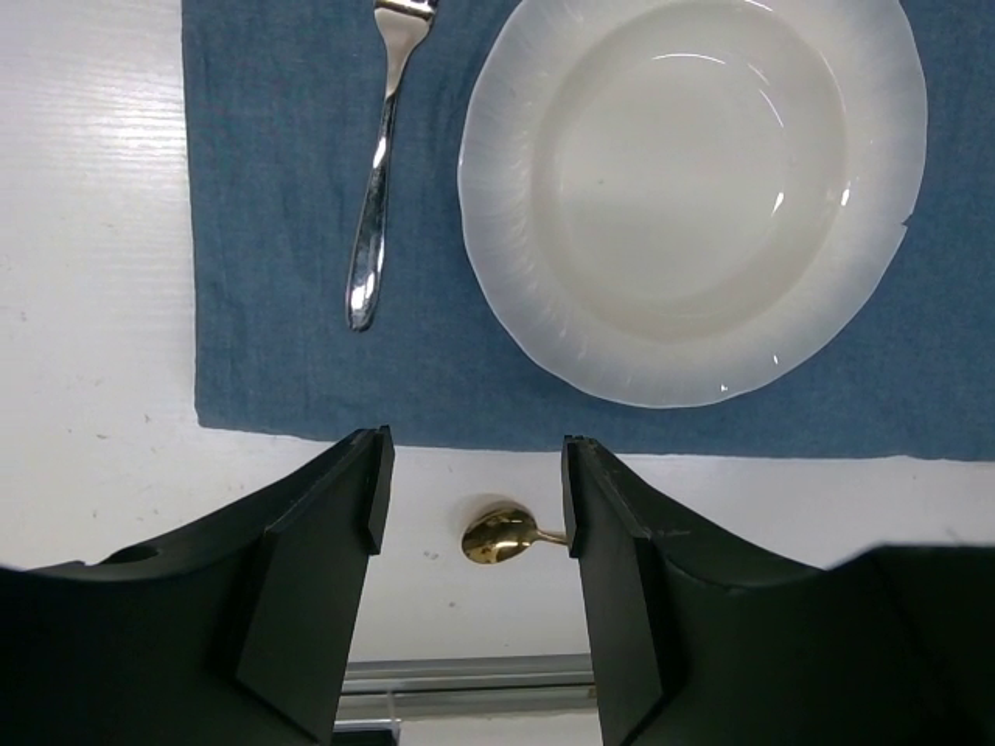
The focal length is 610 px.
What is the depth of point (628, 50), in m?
0.261
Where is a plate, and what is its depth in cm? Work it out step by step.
Position in the image: (692, 171)
Edge pixels: (462, 204), (914, 204)
Size in the image = 914 − 462 = 452 px
Real size ≈ 20.6 cm
Distance = focal length × real size ÷ size in the image = 610 × 20.6 ÷ 452 = 27.8 cm
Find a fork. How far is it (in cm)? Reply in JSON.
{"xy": [406, 22], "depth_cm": 25.7}
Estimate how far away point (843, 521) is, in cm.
39.0
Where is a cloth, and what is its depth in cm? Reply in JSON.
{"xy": [285, 73], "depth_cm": 25.9}
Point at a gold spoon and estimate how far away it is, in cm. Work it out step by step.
Position in the image: (502, 532)
Edge pixels: (504, 507), (517, 555)
Size in the image = √((517 − 504)² + (555 − 507)²) = 50 px
Real size ≈ 3.0 cm
Distance = focal length × real size ÷ size in the image = 610 × 3.0 ÷ 50 = 36.6 cm
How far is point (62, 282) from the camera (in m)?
0.286
